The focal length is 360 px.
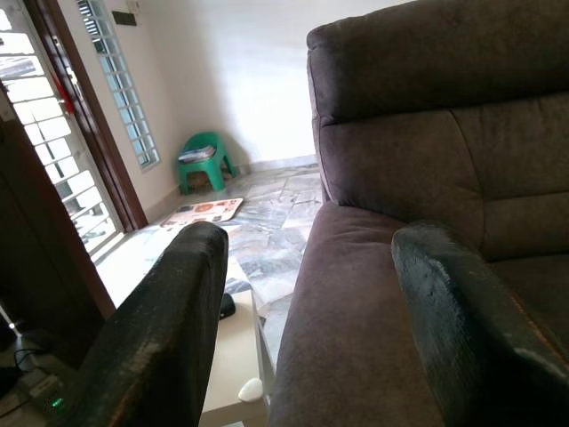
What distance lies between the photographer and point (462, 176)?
2.297ft

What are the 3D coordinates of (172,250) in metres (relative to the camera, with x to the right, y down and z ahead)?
(-0.025, 0.009, 0.078)

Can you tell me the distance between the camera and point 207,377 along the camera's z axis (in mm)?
78

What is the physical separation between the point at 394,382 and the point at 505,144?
0.55m

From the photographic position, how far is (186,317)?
6.2cm

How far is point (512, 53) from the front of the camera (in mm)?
658

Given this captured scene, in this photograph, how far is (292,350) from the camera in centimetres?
43.2

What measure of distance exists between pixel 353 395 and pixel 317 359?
6.1 centimetres

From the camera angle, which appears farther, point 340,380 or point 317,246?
point 317,246

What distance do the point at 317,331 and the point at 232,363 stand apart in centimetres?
37.3

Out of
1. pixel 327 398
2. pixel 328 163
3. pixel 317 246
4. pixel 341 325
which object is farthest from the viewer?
pixel 328 163

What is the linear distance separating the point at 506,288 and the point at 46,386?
142.8cm

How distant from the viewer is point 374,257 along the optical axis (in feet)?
1.90

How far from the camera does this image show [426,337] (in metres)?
0.08

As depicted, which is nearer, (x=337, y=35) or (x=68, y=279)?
(x=337, y=35)

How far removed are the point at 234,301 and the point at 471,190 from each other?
612mm

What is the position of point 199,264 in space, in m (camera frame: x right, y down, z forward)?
(-0.017, 0.011, 0.073)

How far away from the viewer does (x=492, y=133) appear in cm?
69.4

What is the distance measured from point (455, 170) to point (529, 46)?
25.0cm

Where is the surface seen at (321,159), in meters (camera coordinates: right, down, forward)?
(0.082, -0.112, 0.813)

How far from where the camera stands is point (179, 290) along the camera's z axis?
0.214ft

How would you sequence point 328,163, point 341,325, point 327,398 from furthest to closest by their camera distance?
point 328,163, point 341,325, point 327,398

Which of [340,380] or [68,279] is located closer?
[340,380]
